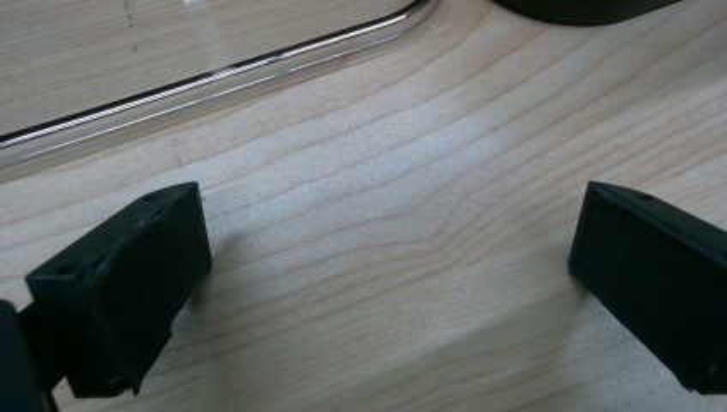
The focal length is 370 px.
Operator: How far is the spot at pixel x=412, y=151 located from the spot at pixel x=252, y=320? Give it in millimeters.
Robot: Just about 71 mm.
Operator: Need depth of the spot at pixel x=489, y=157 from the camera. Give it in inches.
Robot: Roughly 4.8 in.
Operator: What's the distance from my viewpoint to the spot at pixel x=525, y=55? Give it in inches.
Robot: 5.4 in, roughly.
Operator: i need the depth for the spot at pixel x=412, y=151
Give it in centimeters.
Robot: The spot at pixel x=412, y=151 sits about 12.2 cm away.
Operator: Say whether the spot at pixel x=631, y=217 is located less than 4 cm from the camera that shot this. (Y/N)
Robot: N
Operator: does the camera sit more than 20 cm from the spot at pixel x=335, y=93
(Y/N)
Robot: N
